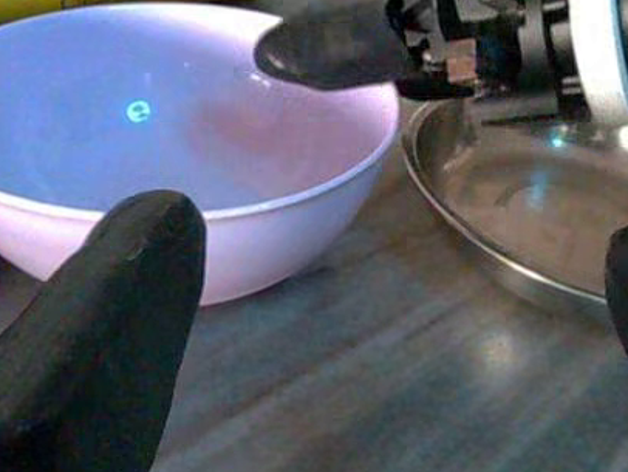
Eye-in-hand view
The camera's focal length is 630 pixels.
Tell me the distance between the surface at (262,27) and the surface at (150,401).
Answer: Around 202 mm.
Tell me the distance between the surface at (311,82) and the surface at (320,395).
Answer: Around 101 mm.
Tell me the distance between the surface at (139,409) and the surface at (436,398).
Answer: Around 129 mm.
